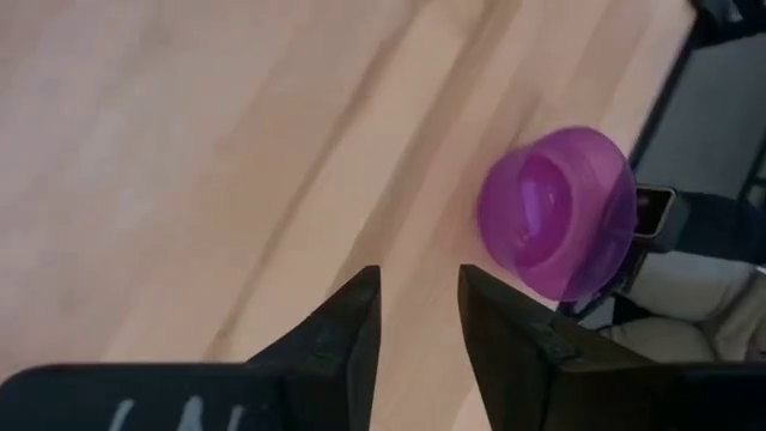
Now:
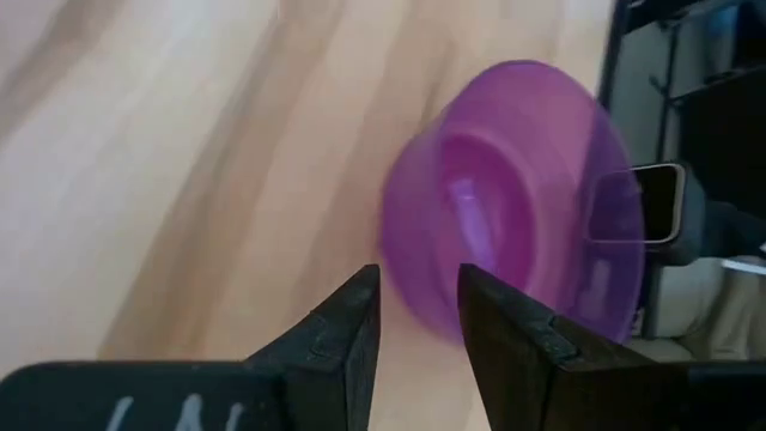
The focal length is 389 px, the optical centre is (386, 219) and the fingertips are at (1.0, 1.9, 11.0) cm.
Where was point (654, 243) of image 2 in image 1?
[643, 236]
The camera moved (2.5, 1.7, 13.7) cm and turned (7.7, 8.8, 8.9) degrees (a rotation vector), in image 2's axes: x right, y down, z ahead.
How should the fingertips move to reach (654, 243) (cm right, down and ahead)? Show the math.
Same point in image 1: (643, 236)
Lens distortion: small
Without the rotation = (643, 236) rotated by (-7.7, -8.8, -8.9) degrees = (570, 252)
Parallax in x = 570 - 654 = -84 px
Pixels from centre = 570 - 386 = 184 px
Depth = (focal length × move right - pixels from centre × move ahead) / parallax = (389 × 2.5 - 184 × 13.7) / (-84) = (972.5 - 2520.8) / (-84) = -1548.3 / (-84) = 18.4 cm
Right of the camera ≈ 12.8 cm
Down from the camera ≈ 1.2 cm
From the fingertips = (right, down, depth) - fingertips = (12.8, 1.2, 18.4) - (1.0, 1.9, 11.0) = (11.8, -0.7, 7.4) cm
Between the fingers? no
